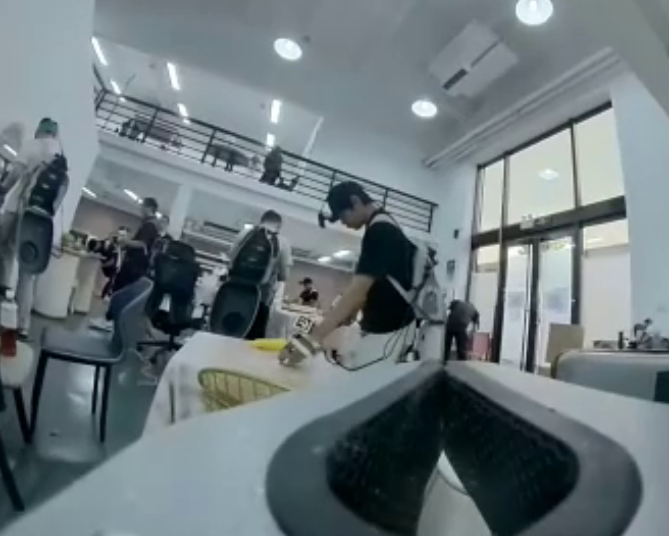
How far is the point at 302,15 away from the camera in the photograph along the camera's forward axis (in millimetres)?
4585

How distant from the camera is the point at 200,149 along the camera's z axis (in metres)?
6.160

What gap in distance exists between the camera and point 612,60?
2.494 meters

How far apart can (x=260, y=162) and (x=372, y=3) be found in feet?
12.414

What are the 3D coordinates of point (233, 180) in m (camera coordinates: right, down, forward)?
(-1.898, -1.541, 5.693)

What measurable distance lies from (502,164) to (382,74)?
3.079 metres

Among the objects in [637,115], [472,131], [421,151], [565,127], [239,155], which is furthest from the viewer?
[421,151]

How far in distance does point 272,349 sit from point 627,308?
3935 mm

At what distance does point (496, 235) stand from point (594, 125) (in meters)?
2.640

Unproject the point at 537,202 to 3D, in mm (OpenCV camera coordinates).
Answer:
(3346, -1033, 4301)

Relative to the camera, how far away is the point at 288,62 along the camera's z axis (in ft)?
18.932

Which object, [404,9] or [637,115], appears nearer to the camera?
[637,115]

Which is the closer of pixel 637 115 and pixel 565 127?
pixel 637 115

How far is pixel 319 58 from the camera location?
5.444m

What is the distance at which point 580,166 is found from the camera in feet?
11.555

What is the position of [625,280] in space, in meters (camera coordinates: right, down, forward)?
(3.523, 0.316, 2.750)

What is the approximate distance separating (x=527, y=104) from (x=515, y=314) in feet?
11.932

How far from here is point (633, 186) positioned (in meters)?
2.464

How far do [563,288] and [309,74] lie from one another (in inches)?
252.30

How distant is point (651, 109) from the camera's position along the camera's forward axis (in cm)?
215.8

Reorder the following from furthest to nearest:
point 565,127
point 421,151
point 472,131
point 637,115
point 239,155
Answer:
point 421,151
point 239,155
point 472,131
point 565,127
point 637,115

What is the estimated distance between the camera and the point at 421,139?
22.503 ft

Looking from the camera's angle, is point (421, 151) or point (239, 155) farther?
point (421, 151)
